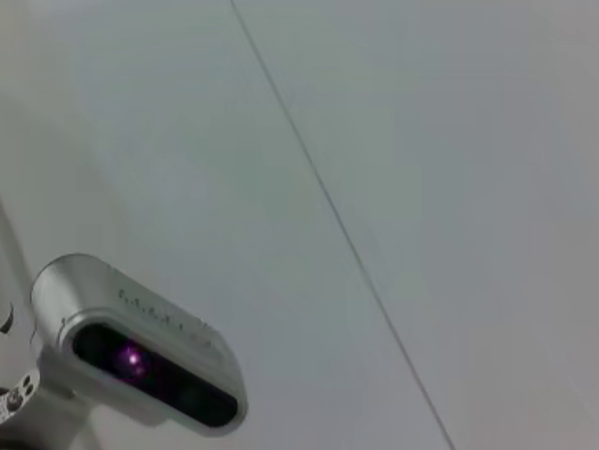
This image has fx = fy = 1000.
**Question:** Camera distance of pixel (571, 447)?
A. 0.319 m
B. 0.640 m
**Answer:** B.

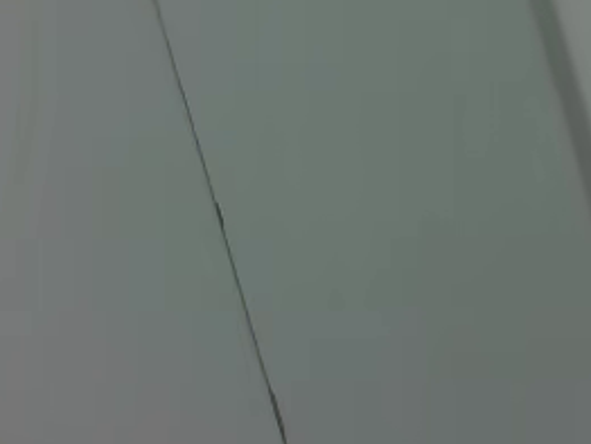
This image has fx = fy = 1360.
**Question:** Camera distance of pixel (265, 375)?
A. 2.351 m
B. 0.641 m
C. 1.227 m
D. 0.334 m
**Answer:** C.

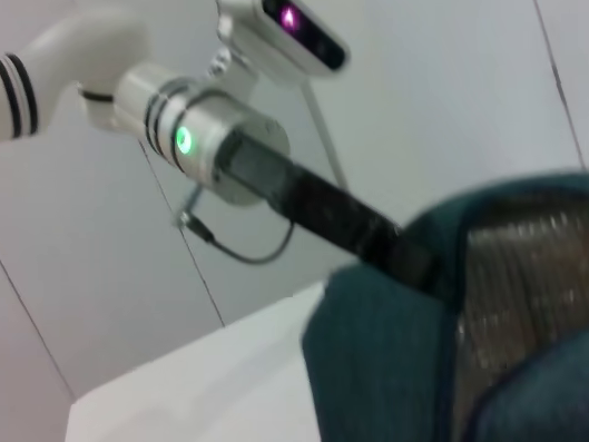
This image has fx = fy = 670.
**Question:** Camera distance of pixel (503, 119)?
A. 0.761 m
B. 0.435 m
**Answer:** A.

